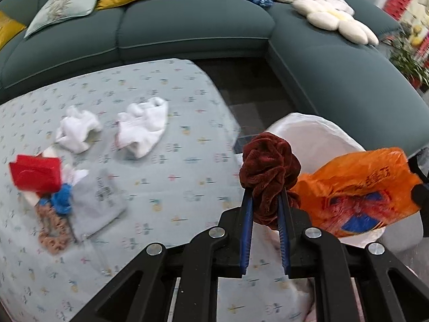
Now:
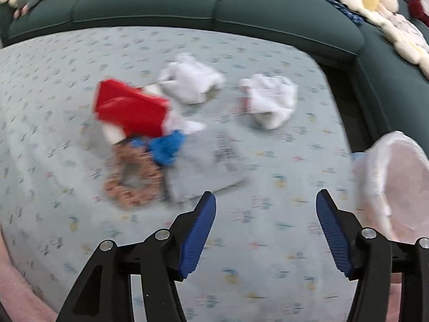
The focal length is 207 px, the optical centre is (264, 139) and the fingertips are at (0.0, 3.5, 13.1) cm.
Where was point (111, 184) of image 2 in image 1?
[42, 237]
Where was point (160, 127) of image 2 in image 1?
[57, 184]
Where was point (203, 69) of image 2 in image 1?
[83, 118]
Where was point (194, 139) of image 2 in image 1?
[80, 187]
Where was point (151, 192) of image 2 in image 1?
[63, 237]
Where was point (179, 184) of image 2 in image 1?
[78, 226]
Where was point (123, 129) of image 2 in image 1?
[36, 193]
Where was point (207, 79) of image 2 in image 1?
[84, 128]
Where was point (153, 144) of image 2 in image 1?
[53, 199]
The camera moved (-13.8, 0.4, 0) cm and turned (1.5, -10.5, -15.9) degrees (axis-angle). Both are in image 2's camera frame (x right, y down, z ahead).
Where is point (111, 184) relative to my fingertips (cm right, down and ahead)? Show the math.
Same point in image 1: (42, 237)
Lens distortion: too large to triangulate
Estimated depth ≈ 18.1 cm
Right of the camera ≈ -17.1 cm
Down from the camera ≈ 5.0 cm
Offset = (right, down, depth) - fingertips = (-17.1, 5.0, 18.1) - (0.0, 3.5, 13.1) = (-17.1, 1.5, 5.0) cm
Between the fingers? no
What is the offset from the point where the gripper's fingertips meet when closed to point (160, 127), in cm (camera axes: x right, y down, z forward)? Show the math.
Same point in image 1: (57, 184)
Lens distortion: too large to triangulate
Estimated depth ≈ 20.8 cm
Right of the camera ≈ -11.5 cm
Down from the camera ≈ -1.3 cm
Offset = (right, down, depth) - fingertips = (-11.5, -1.3, 20.8) - (0.0, 3.5, 13.1) = (-11.5, -4.8, 7.7) cm
Between the fingers? no
